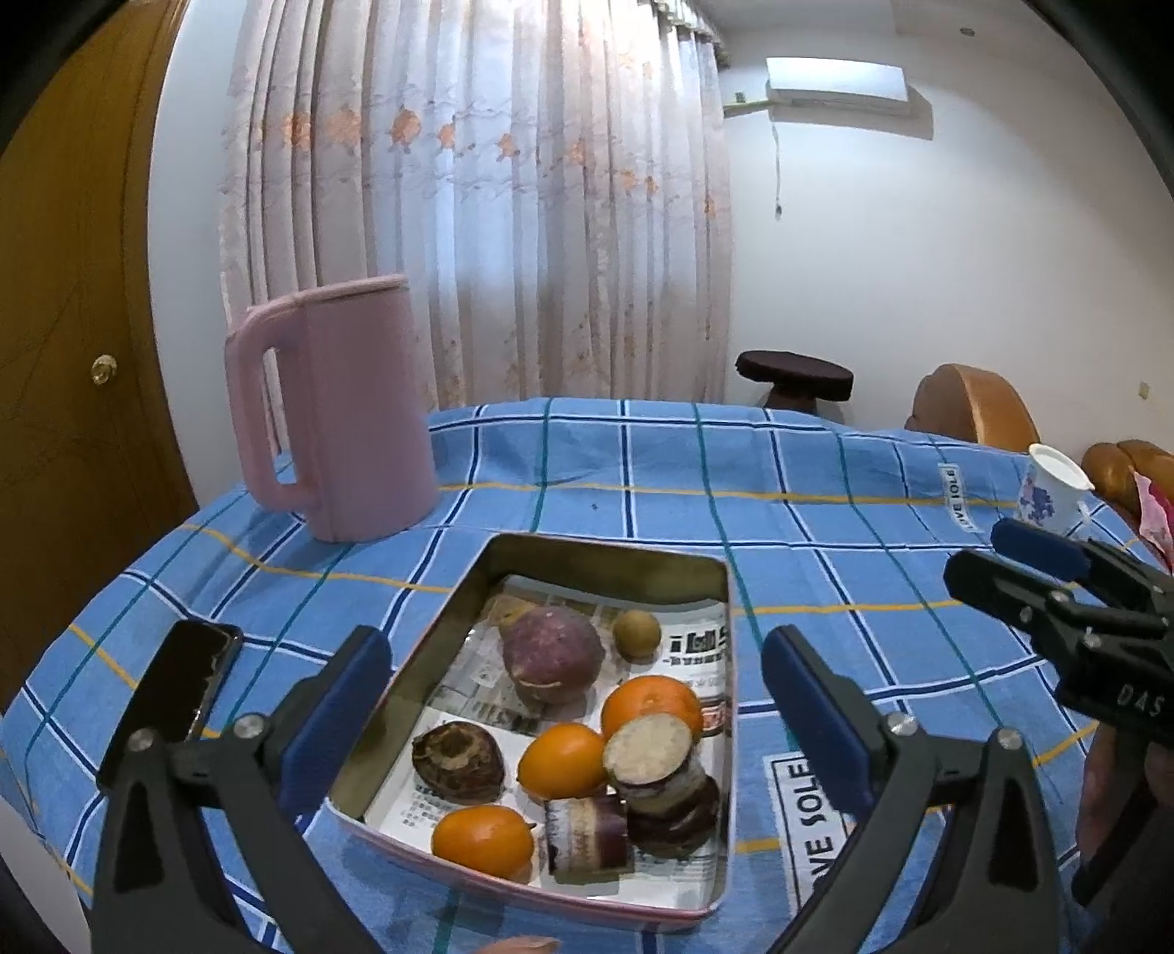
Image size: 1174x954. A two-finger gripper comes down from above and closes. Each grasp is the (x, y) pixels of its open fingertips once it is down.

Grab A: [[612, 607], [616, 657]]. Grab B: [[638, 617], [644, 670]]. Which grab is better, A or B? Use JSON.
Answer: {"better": "B", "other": "slips"}

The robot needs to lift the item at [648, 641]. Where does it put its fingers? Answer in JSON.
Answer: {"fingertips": [[590, 629], [685, 653]]}

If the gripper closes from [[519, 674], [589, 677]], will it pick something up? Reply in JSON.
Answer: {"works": false, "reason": "too_narrow"}

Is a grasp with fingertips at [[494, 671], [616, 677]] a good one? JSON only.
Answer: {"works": true}

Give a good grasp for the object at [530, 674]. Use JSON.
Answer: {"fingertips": [[469, 693], [627, 638]]}

